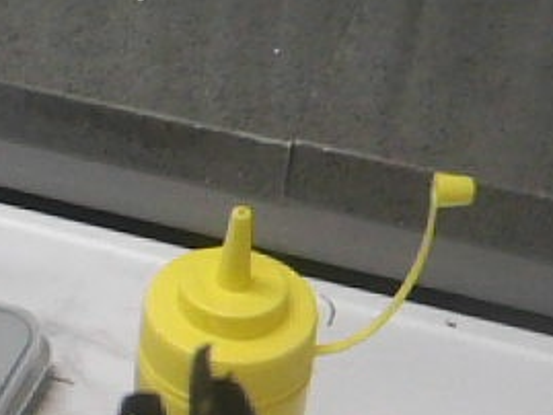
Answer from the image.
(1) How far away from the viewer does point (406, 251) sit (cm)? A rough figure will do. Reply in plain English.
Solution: Around 61 cm.
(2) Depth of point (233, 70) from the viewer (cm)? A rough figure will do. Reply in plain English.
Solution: 63 cm from the camera.
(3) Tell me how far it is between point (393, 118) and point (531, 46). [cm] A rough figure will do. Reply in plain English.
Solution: Somewhere around 16 cm.
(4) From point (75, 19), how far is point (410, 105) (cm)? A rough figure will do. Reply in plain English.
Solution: They're about 23 cm apart.
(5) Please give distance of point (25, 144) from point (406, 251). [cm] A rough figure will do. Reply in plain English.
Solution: It's about 24 cm.
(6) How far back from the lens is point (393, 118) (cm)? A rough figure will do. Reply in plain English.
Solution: I'd estimate 61 cm.
